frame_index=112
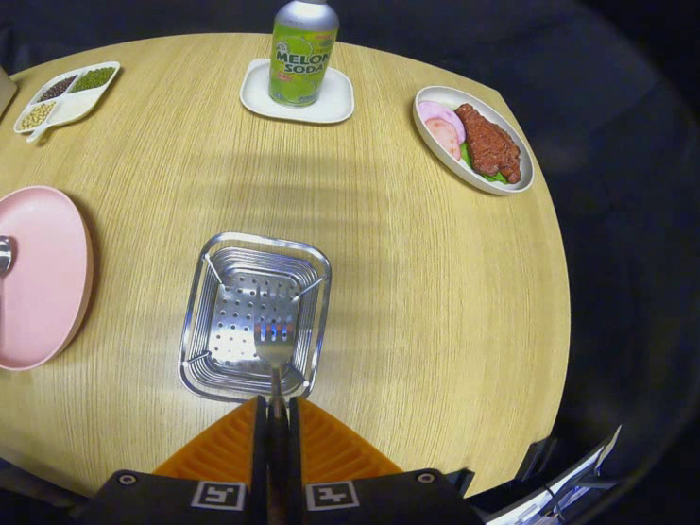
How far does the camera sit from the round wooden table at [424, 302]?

29.6 cm.

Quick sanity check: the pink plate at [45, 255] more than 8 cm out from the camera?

Yes.

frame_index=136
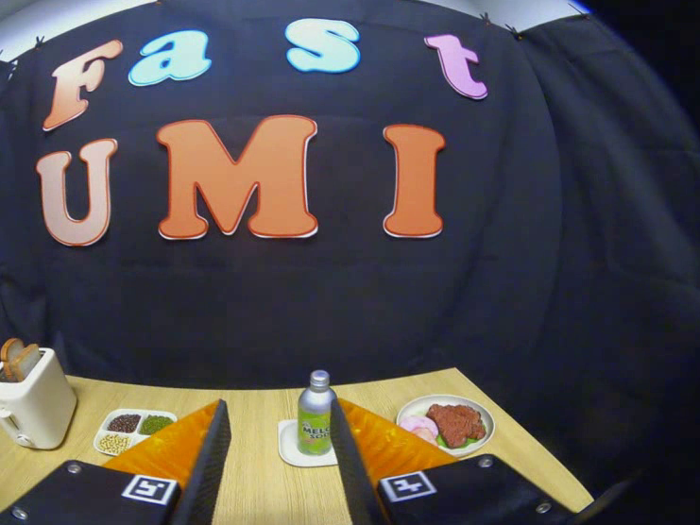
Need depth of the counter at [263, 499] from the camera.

30.7 cm.

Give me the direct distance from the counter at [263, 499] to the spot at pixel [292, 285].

50.4 cm.

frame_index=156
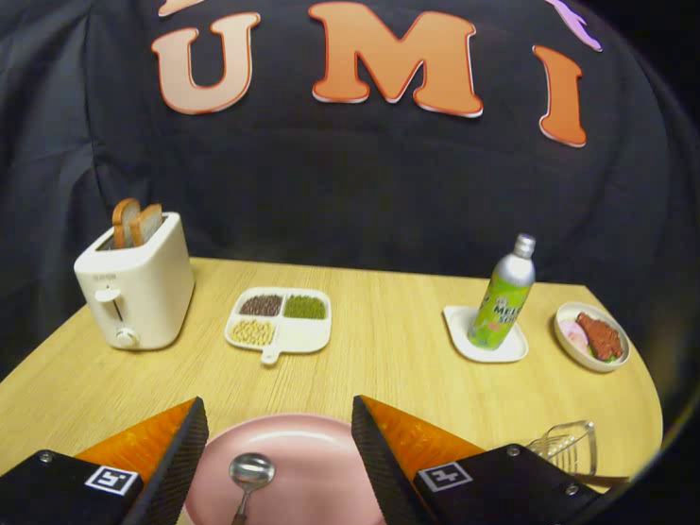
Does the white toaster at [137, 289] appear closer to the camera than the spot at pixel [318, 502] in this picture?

No.

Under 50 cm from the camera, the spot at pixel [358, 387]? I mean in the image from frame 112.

Yes.

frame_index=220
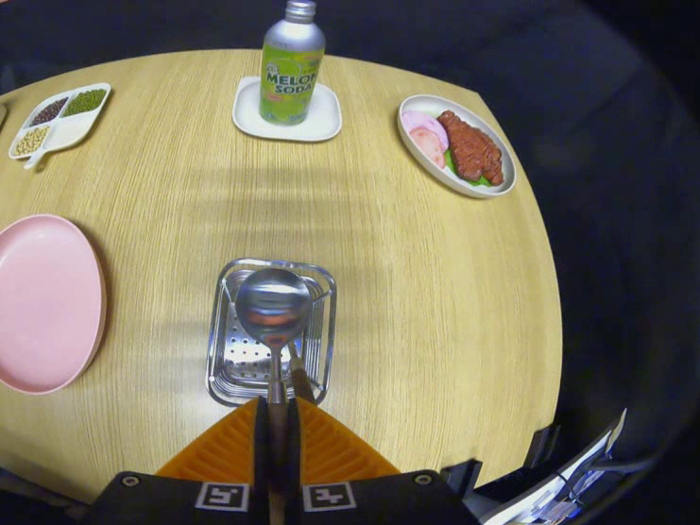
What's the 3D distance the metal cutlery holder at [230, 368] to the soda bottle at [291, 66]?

33.0 cm.

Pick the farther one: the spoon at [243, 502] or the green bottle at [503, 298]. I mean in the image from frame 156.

The green bottle.

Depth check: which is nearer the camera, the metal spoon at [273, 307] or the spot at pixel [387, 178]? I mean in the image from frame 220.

The metal spoon at [273, 307].

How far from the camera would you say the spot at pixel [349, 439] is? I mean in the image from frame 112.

9.8 cm.

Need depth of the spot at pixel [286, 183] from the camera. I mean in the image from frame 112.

28.9 cm.

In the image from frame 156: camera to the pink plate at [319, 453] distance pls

26.2 cm.

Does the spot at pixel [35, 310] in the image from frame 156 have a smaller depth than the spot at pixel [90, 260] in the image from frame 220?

No.

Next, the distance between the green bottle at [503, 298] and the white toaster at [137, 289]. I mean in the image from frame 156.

48.0 cm.

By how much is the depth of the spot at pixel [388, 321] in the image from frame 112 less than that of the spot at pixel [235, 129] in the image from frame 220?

4.3 cm.

